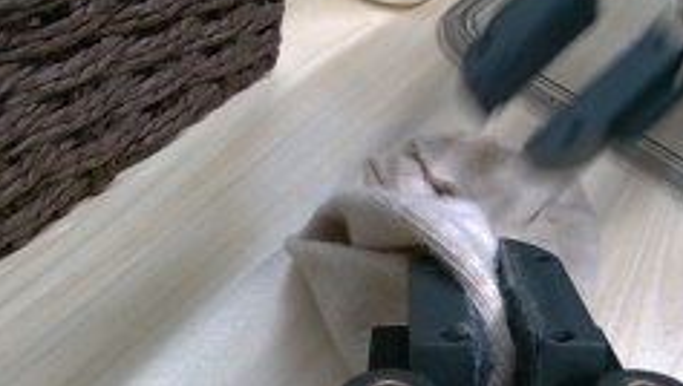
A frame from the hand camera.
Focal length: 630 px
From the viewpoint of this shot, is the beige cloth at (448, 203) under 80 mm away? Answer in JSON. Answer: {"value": false}
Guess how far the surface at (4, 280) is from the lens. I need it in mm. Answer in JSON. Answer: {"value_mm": 169}
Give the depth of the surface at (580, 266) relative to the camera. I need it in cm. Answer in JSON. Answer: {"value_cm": 18.5}
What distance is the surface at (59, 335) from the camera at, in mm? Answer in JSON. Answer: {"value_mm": 162}
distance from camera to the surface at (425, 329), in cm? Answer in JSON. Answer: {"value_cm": 8.2}
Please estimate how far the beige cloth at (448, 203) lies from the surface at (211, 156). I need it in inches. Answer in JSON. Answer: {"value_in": 4.5}
